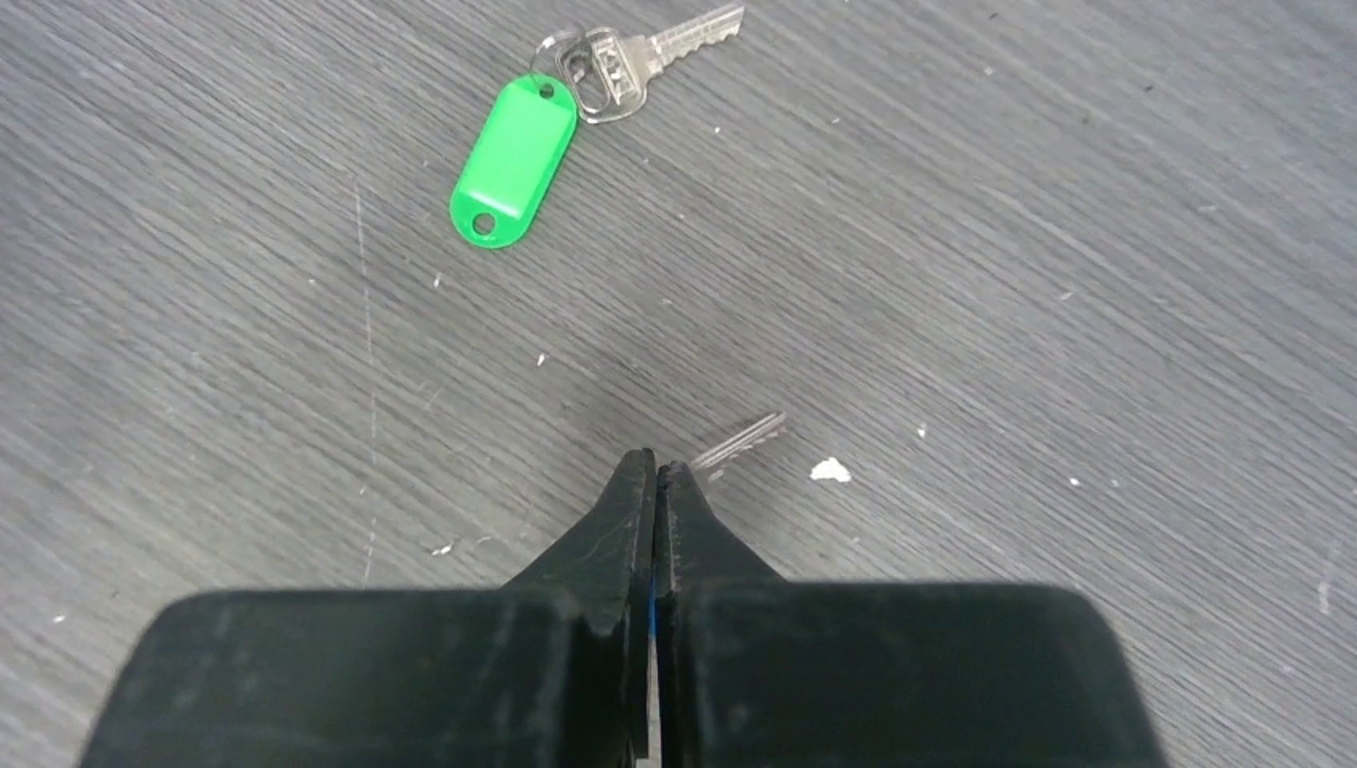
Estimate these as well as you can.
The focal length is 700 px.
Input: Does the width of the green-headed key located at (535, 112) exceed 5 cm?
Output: No
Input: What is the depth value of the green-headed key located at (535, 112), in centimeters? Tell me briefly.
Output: The z-distance from the camera to the green-headed key located at (535, 112) is 18.2 cm.
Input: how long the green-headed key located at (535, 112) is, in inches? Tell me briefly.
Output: From one end to the other, the green-headed key located at (535, 112) is roughly 1.9 in.
